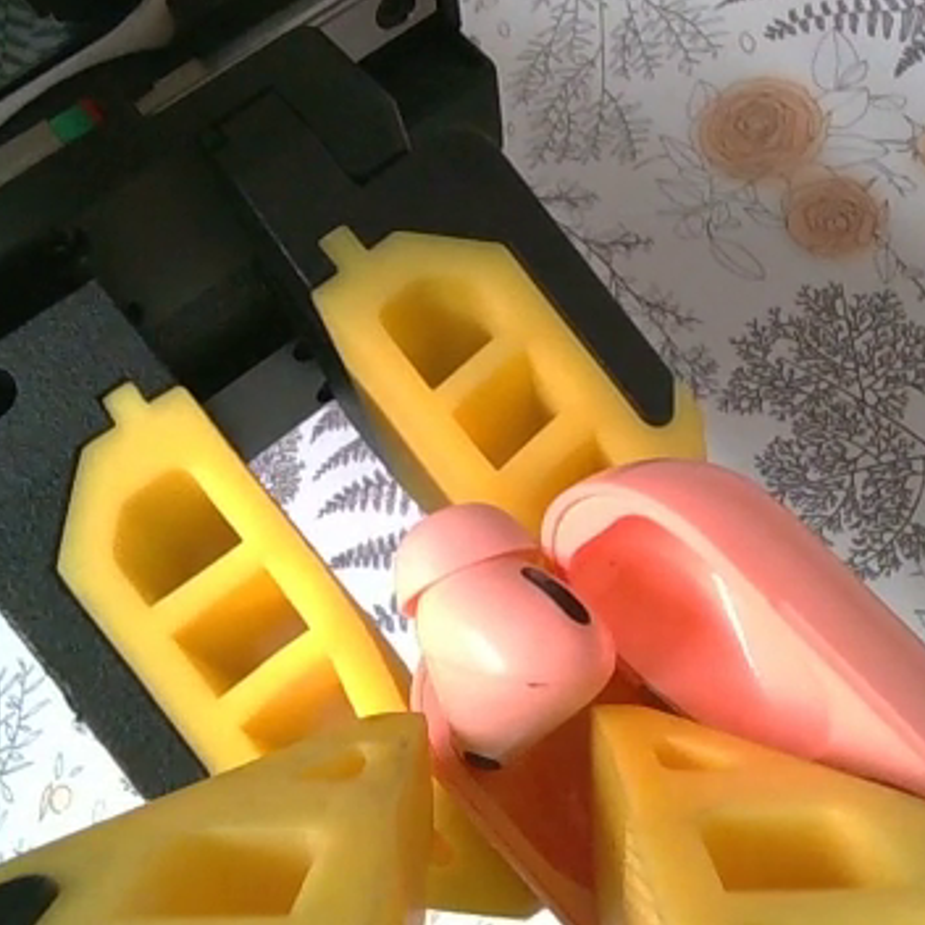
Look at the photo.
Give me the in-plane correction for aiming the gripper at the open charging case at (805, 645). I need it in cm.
Right: 2.2 cm, up: 2.0 cm

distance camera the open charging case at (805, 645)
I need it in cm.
Around 7.7 cm

